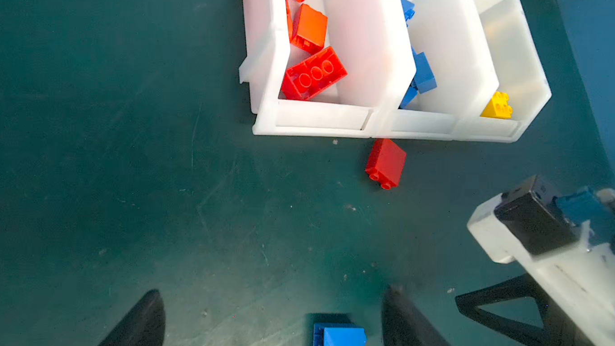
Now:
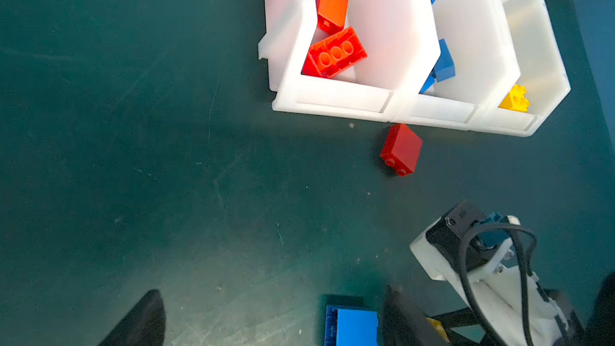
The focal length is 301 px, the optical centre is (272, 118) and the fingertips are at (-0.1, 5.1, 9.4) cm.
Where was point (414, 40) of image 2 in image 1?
[390, 59]
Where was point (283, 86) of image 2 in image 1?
[262, 111]
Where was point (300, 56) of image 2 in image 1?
[276, 83]
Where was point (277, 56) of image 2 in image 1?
[257, 80]
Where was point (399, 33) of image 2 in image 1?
[376, 52]
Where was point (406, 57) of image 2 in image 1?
[383, 75]
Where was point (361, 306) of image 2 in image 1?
[348, 322]
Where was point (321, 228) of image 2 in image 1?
[307, 247]
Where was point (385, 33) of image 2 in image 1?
[363, 52]
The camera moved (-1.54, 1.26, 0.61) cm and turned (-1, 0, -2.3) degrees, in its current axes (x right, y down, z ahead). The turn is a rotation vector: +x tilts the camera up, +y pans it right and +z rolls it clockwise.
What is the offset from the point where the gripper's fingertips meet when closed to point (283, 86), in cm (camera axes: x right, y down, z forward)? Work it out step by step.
Same point in image 1: (262, 111)
Lens distortion: small
Corrected for the turn = (262, 111) rotated by (1, 0, 2.3) degrees = (262, 105)
Shift in x = 262 - 283 = -21 px
Pixels from centre = 262 - 272 = -10 px
Depth = (focal length * move right - pixels from centre * move ahead) / shift = (301 * (-1.54) - (-10) * 0.61) / (-21) = (-463.54 - (-6.1)) / (-21) = -457.44 / (-21) = 21.8 cm
Right of the camera = (x - centre x) * depth / focal length = (283 - 272) * 21.8 / 301 = 0.8 cm
Down from the camera = (y - centre y) * depth / focal length = (86 - 118) * 21.8 / 301 = -2.3 cm
Offset = (right, down, depth) - fingertips = (0.8, -2.3, 21.8) - (-0.1, 5.1, 9.4) = (0.9, -7.4, 12.4) cm
Between the fingers? no
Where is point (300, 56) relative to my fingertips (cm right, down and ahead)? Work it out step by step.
Same point in image 1: (276, 83)
Lens distortion: small
Corrected for the turn = (276, 83) rotated by (1, 0, 2.3) degrees = (278, 78)
Shift in x = 278 - 300 = -22 px
Pixels from centre = 278 - 272 = 6 px
Depth = (focal length * move right - pixels from centre * move ahead) / shift = (301 * (-1.54) - 6 * 0.61) / (-22) = (-463.54 - 3.66) / (-22) = -467.2 / (-22) = 21.2 cm
Right of the camera: about 1.9 cm
Down from the camera: about -4.1 cm
Offset = (right, down, depth) - fingertips = (1.9, -4.1, 21.2) - (-0.1, 5.1, 9.4) = (2.0, -9.2, 11.8) cm
Between the fingers? no
